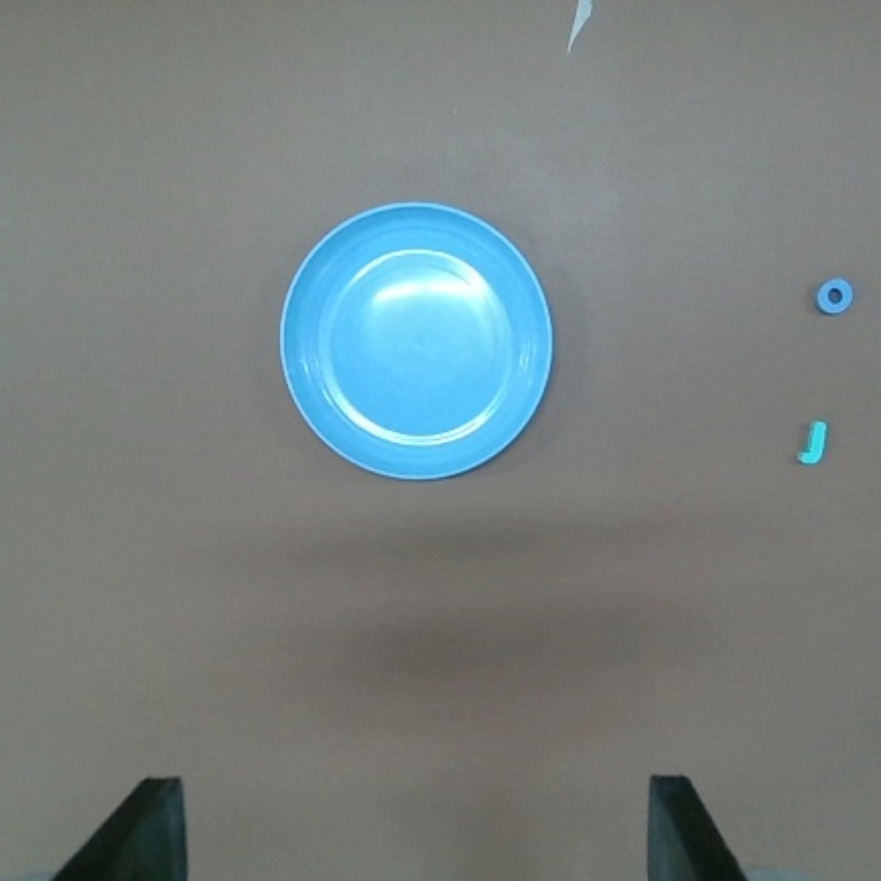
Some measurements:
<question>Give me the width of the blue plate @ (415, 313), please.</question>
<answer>7.7 in</answer>
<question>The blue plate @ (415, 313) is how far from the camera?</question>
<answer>22.9 in</answer>
